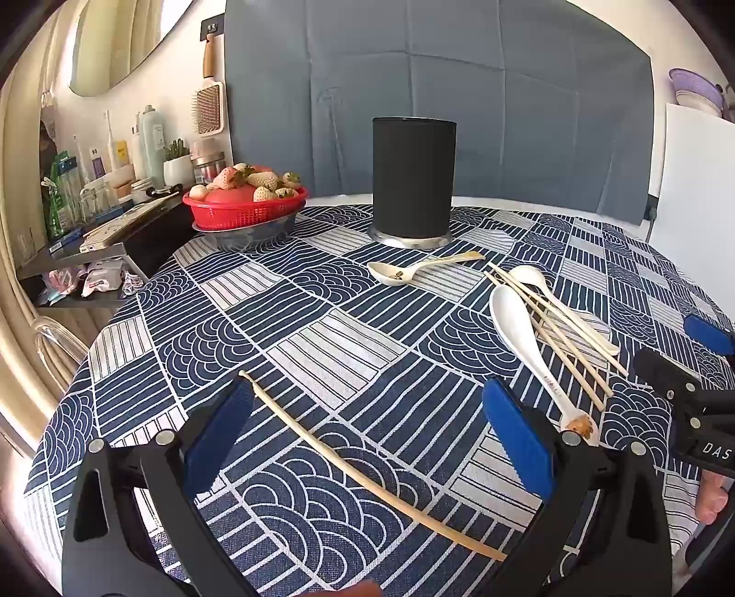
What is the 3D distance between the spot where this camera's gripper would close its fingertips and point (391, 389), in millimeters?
45

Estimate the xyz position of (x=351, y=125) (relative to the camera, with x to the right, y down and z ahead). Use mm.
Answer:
(-29, -339, 478)

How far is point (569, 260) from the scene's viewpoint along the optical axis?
328 mm

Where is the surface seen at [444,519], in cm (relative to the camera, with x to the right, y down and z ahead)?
(3.6, 10.2, 9.8)

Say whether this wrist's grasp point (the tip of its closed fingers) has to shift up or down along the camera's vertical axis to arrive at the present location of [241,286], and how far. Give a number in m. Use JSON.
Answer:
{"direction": "up", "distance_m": 0.048}

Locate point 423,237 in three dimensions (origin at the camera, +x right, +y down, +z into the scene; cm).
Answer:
(7.0, -7.6, 34.0)

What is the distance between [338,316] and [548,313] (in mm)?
194

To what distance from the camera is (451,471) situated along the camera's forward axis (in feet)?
0.392

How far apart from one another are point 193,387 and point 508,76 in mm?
709

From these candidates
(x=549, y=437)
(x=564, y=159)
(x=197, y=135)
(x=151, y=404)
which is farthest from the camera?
(x=564, y=159)

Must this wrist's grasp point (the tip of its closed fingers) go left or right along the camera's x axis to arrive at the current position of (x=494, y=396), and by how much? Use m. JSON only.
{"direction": "right", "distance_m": 0.051}

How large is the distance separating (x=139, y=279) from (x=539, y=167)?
2.551 feet

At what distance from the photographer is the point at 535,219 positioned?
47.0 cm

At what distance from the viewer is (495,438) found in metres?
0.132

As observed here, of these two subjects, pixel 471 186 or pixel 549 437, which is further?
pixel 471 186

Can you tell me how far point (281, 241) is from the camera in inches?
14.60

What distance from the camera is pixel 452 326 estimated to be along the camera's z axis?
0.711ft

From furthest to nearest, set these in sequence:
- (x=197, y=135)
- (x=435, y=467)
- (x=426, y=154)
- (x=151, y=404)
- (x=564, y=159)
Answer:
(x=564, y=159) > (x=197, y=135) > (x=426, y=154) > (x=151, y=404) > (x=435, y=467)

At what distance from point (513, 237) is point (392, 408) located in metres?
0.349

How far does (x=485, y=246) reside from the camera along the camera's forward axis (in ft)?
1.148

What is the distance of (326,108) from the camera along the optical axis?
45.7 cm

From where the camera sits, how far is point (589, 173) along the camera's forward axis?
499mm

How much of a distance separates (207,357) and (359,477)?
0.141m

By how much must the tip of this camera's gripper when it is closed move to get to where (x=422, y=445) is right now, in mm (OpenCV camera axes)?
(30, 43, 3)

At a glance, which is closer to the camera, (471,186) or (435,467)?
(435,467)

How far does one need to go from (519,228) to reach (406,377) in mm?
385

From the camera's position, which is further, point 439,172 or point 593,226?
point 593,226
